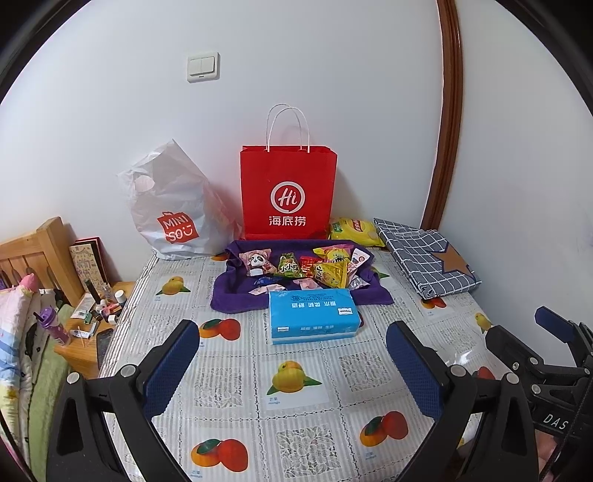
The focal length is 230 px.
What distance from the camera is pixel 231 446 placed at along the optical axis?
22.9 centimetres

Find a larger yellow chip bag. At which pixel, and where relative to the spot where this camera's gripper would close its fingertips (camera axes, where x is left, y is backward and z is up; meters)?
(356, 232), offset (-0.192, -0.534, 0.111)

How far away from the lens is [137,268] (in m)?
0.73

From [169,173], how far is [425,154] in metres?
0.80

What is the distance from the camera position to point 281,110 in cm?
53.4

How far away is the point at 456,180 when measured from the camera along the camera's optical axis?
628 mm

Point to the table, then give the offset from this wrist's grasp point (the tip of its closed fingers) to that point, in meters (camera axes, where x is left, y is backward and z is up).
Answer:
(297,371), offset (-0.008, -0.216, -0.154)

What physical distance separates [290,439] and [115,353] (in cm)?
36.2

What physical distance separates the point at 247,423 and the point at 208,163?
0.63m

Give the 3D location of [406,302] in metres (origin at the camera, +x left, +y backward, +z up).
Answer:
(-0.270, -0.483, -0.106)

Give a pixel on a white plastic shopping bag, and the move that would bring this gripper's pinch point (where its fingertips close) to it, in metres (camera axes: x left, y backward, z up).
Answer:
(171, 208), offset (0.281, -0.336, 0.149)

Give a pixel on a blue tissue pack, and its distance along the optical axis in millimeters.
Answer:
[314,315], 377 millimeters

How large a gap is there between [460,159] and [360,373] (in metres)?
0.76

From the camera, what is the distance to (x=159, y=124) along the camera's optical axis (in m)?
0.49

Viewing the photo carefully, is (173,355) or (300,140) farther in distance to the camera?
(300,140)

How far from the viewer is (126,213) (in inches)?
23.94

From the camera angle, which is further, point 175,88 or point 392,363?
point 175,88

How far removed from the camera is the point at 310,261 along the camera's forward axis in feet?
1.79

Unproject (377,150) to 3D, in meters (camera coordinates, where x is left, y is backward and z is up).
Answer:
(-0.271, -0.636, 0.342)

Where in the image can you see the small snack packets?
[308,269]

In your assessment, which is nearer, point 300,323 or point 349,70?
point 300,323

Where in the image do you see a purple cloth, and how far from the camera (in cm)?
(237, 297), 43.5 cm

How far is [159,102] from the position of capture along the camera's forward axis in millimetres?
448
